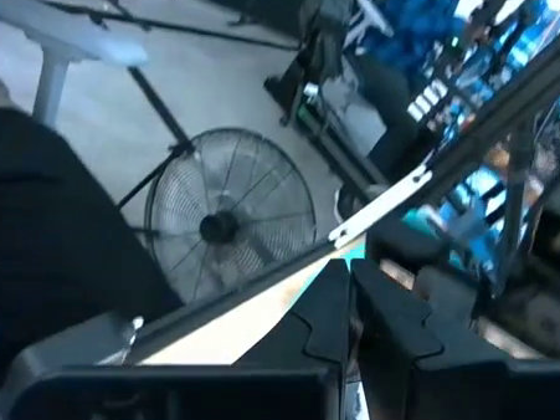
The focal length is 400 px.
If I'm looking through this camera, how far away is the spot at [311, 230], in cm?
I'd say 101.8cm.
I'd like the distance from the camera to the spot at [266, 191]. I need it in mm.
It's roughly 1068mm from the lens.
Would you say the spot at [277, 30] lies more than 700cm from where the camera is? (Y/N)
N
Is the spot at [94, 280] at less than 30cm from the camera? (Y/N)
N
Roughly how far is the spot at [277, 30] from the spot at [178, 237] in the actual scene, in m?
approx 2.162m
